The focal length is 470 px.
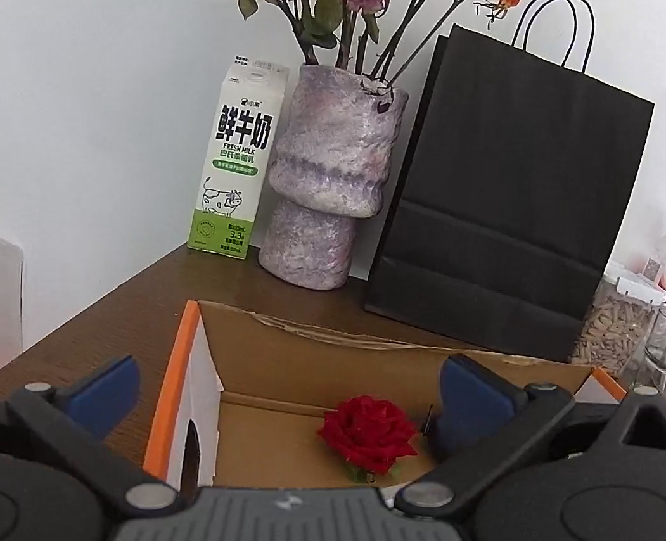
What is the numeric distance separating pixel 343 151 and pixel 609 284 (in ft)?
1.137

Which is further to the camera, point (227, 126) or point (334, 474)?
point (227, 126)

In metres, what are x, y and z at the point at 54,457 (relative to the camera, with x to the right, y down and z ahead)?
(-0.048, 0.034, 0.068)

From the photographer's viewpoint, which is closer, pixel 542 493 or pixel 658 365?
pixel 542 493

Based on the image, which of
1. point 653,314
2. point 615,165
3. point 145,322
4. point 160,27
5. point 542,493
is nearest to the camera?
point 542,493

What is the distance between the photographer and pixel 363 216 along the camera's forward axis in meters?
0.510

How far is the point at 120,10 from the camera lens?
22.21 inches

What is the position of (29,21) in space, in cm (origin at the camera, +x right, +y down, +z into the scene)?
(-49.3, -40.7, 58.0)

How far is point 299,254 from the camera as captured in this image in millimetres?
527

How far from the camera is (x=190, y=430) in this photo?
208 mm

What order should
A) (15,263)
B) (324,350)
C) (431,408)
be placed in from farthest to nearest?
1. (15,263)
2. (431,408)
3. (324,350)

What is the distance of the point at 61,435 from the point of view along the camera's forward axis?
0.071m

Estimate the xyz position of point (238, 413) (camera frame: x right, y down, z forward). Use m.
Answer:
(-0.061, 0.095, 0.298)

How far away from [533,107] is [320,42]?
9.31 inches

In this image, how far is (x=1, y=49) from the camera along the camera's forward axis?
23.58 inches

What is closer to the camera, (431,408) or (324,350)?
(324,350)

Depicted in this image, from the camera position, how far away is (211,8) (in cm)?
55.2

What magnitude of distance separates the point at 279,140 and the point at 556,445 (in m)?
0.466

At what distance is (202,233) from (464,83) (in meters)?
0.340

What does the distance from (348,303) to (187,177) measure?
290mm

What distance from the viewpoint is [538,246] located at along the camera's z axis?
0.487 m

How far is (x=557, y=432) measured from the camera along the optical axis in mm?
87

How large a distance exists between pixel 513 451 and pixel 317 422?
253mm
